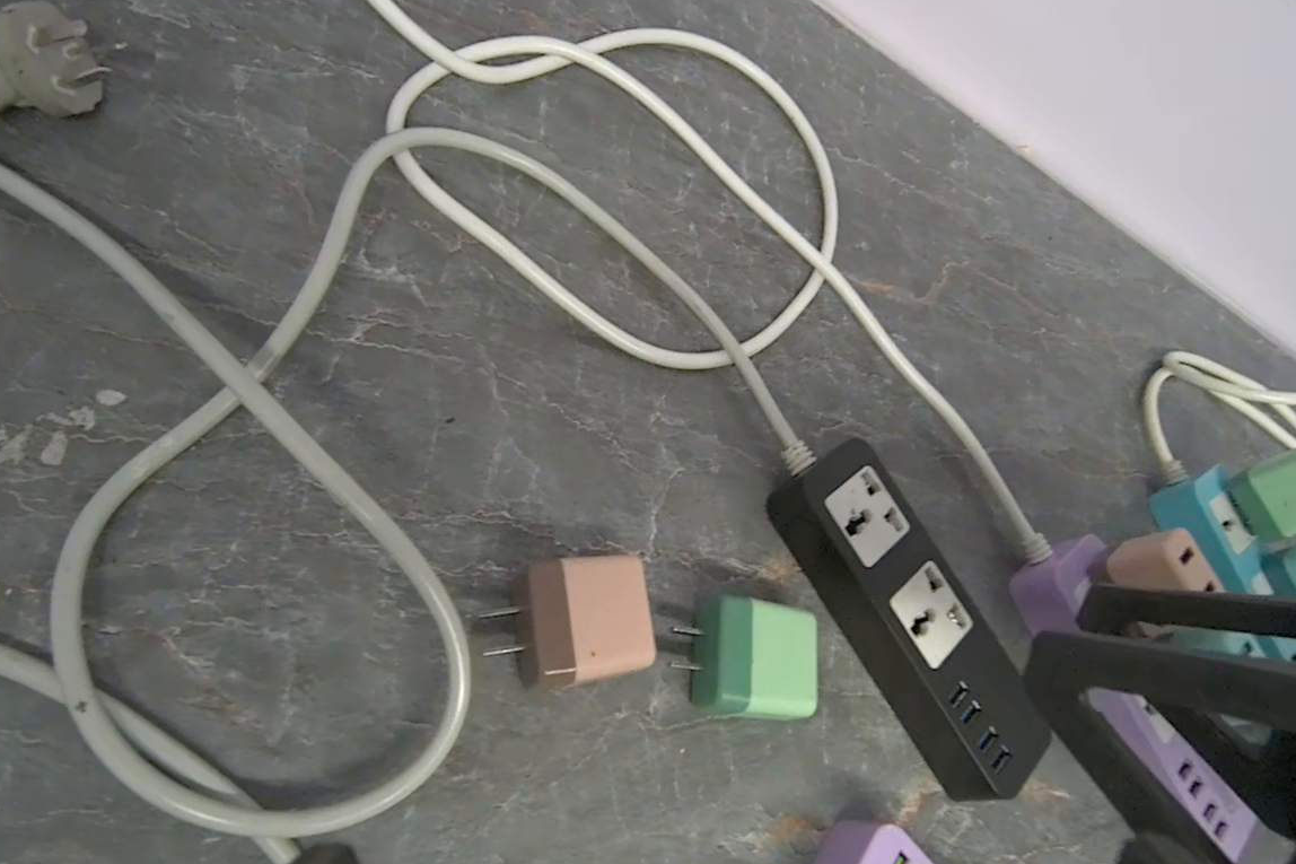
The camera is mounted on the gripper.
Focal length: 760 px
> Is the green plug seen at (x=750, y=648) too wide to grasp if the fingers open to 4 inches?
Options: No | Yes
No
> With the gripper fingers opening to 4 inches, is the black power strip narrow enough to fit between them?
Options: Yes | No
Yes
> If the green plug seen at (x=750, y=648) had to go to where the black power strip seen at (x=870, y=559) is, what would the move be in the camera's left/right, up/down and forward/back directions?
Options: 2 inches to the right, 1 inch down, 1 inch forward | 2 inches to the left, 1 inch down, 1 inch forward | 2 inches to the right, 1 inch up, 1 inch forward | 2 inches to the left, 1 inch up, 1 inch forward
2 inches to the right, 1 inch up, 1 inch forward
